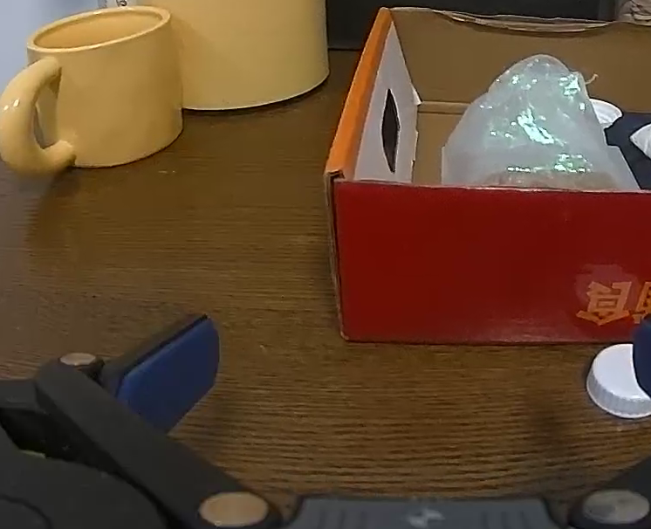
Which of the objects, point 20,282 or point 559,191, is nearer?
point 559,191

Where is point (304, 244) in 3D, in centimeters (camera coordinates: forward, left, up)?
(30.5, 1.0, 0.9)

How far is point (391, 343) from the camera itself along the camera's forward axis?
0.809 ft

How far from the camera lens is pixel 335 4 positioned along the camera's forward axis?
1.744ft

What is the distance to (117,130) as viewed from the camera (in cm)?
37.0

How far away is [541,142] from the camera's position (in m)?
0.195

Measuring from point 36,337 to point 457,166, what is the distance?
186mm

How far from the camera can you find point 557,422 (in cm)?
20.7

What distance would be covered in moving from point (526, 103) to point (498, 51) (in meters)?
0.210

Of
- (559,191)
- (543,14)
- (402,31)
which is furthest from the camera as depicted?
(543,14)

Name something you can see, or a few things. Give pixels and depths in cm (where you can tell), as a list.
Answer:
- yellow mug [105,90]: 35.4 cm
- crumpled clear bag [532,121]
- white cap [616,381]: 20.6 cm

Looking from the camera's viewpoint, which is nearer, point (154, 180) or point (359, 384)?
point (359, 384)

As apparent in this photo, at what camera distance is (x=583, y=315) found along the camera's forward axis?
22.3cm

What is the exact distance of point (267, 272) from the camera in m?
0.289

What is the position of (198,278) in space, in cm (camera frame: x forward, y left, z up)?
(28.9, 5.7, -0.7)

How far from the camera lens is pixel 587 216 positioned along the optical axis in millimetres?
196

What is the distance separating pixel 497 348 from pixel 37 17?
0.695 metres

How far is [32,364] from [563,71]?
0.758 ft
